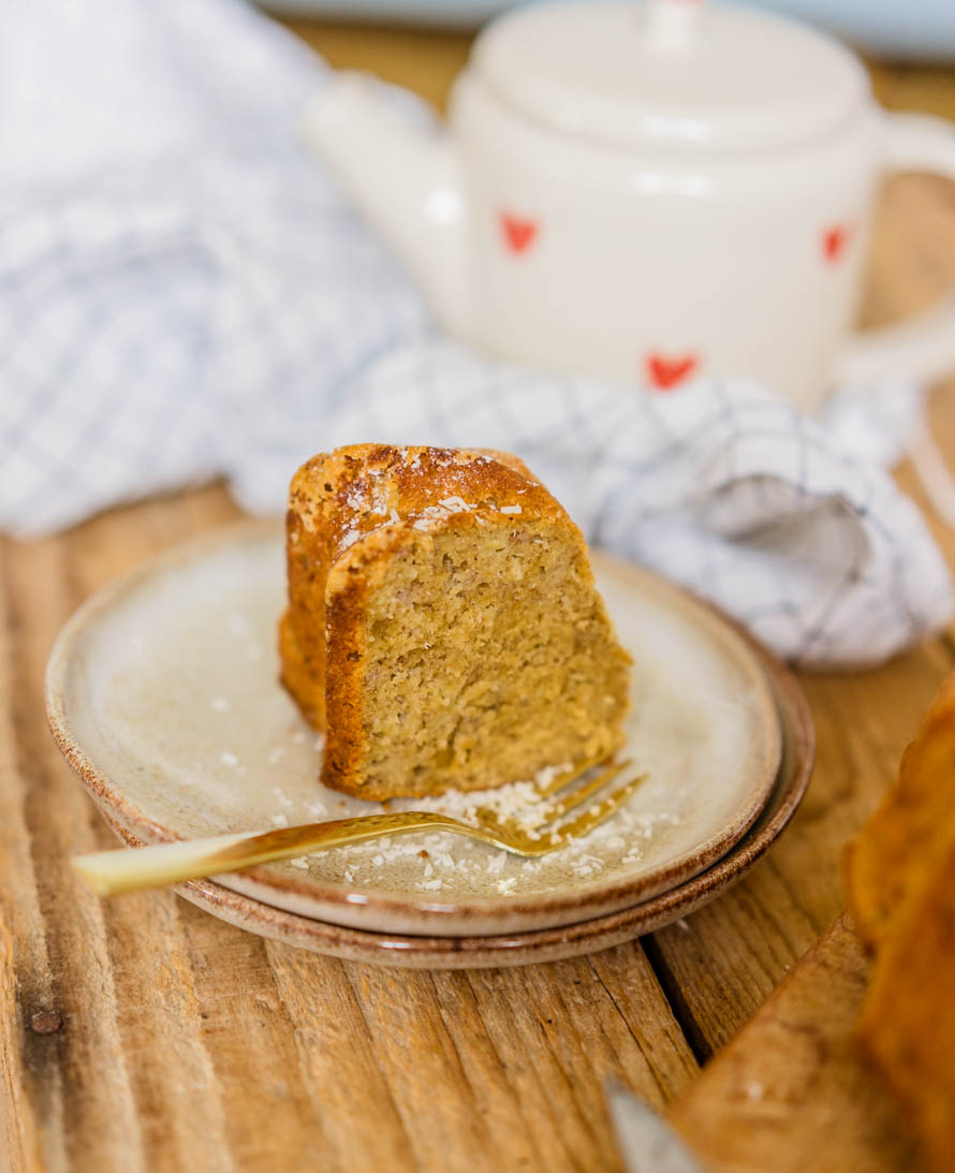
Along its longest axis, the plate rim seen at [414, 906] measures 15.8 centimeters.
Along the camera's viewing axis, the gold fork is 42.4 centimeters out.
